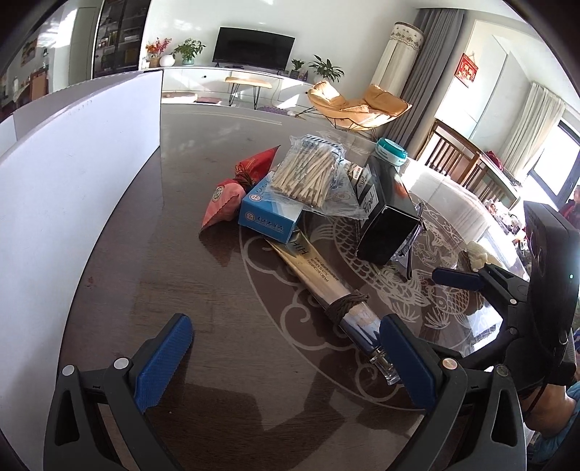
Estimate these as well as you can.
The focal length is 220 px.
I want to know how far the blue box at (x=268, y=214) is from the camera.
15.0 centimeters
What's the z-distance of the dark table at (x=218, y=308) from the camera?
12.6 centimeters
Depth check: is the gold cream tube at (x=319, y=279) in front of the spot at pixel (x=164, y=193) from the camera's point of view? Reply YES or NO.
YES
